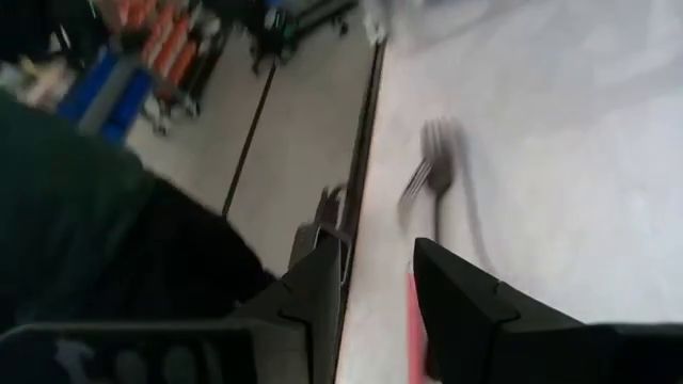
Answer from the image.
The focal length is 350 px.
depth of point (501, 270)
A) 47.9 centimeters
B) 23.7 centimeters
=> B)
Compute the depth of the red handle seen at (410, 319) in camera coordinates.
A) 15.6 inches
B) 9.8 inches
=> B)
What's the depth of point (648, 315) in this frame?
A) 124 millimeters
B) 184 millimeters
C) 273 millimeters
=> B)
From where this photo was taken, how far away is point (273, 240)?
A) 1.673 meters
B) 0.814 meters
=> A)
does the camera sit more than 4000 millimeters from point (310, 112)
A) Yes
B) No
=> B)
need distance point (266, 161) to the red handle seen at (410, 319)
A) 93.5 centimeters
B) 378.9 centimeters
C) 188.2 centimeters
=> C)
